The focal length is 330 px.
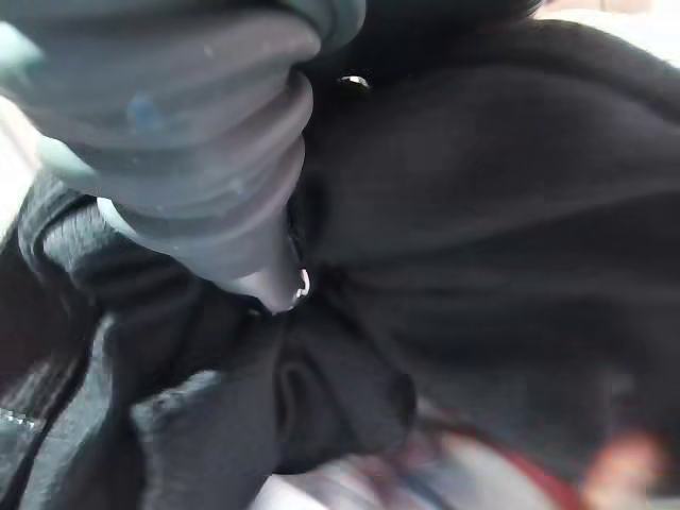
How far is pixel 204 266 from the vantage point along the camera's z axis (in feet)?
0.201

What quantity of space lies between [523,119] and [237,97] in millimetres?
49

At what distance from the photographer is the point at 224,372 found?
7.5 cm

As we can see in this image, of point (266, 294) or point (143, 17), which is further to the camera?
point (266, 294)

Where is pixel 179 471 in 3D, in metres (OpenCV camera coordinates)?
(-0.030, 0.040, 0.067)

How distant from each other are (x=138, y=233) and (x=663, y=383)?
3.78 inches

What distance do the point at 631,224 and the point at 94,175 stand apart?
0.307 feet

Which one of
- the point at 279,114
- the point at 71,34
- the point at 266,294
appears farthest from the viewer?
the point at 266,294

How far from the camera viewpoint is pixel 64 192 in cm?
7.1

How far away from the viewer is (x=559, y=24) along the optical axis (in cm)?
6.1

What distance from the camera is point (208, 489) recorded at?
75 millimetres

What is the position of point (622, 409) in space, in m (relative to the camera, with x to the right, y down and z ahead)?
(0.057, 0.027, 0.064)

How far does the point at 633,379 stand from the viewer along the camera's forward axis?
63 mm

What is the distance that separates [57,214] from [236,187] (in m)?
0.051

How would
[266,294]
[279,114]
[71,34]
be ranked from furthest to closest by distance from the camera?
1. [266,294]
2. [279,114]
3. [71,34]

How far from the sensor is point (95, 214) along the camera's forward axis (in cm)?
7.3

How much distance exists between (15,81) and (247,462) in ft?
0.253

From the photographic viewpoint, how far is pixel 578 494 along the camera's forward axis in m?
0.072

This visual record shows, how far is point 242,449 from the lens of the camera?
7.5 cm

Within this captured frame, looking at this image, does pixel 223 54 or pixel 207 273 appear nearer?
pixel 223 54

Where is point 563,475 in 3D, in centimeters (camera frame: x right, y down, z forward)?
(5.1, 4.4, 7.2)
